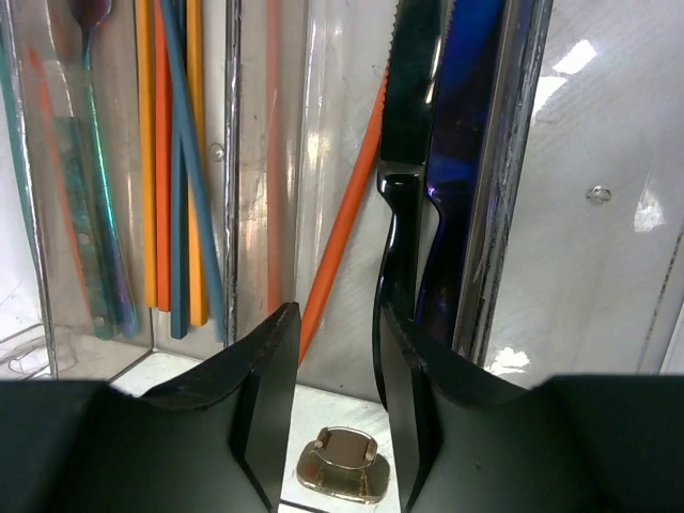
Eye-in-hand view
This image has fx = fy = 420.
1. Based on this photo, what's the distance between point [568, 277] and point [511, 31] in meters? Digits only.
0.094
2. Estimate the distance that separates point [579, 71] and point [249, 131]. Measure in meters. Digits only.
0.116
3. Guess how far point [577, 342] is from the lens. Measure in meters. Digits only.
0.170
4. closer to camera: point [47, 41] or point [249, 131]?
point [249, 131]
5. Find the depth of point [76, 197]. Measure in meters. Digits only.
0.203
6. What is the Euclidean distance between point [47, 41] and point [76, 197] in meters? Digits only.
0.069
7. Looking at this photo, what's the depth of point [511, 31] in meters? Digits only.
0.145
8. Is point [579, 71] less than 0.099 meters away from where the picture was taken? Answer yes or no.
no
